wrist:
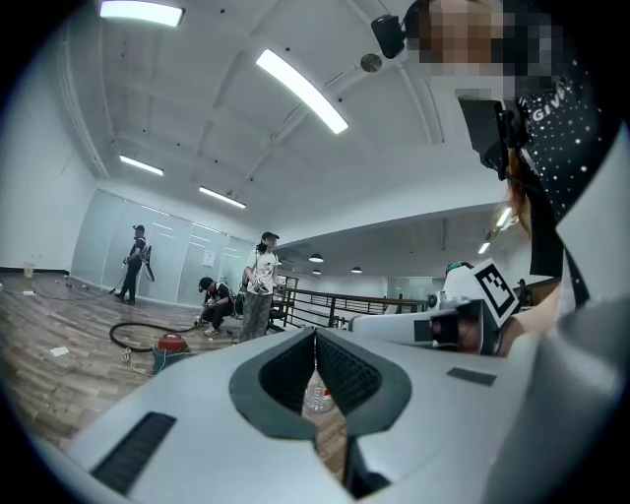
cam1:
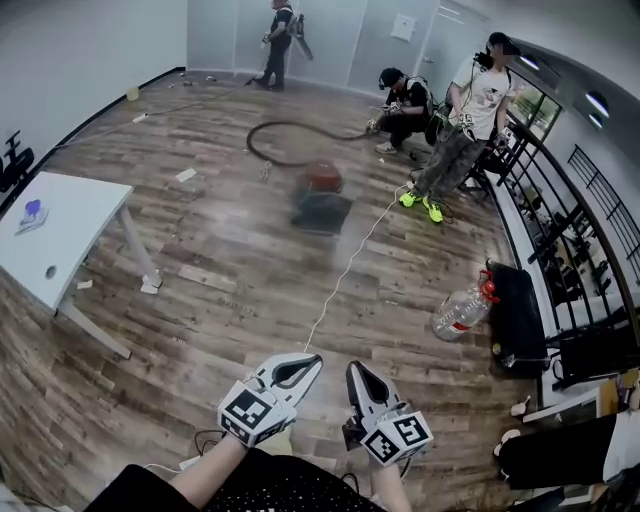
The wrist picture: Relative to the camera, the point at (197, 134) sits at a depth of 7.6 feet.
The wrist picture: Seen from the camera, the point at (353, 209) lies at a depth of 9.1 feet.
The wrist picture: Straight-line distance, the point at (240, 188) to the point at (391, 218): 14.1 feet.
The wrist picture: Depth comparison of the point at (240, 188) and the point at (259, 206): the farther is the point at (259, 206).
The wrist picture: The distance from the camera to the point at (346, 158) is 9.9 feet.
